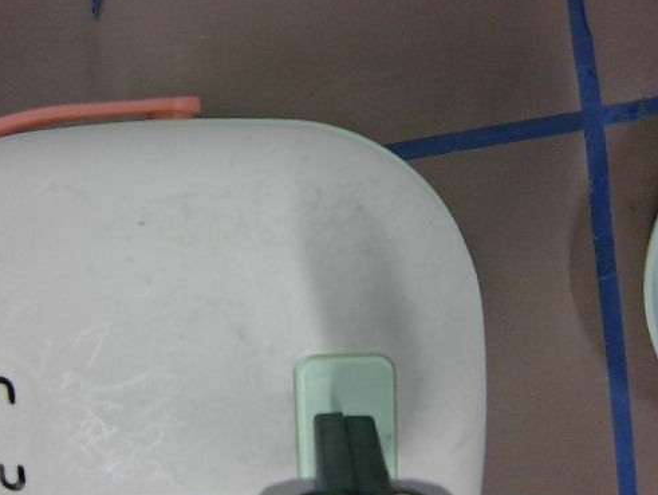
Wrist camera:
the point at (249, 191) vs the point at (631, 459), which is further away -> The point at (631, 459).
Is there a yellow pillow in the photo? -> No, there isn't.
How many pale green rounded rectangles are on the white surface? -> Just one.
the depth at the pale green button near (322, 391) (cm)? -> 16.1 cm.
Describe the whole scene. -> A large white object with rounded corners, scuffs and some black markings lies on a brownish surface marked with strips of blue tape. A reddish-orange piece sticks out along its top edge, and part of another pale object shows at the right edge. The dark tips of a gripper reach in from the bottom.
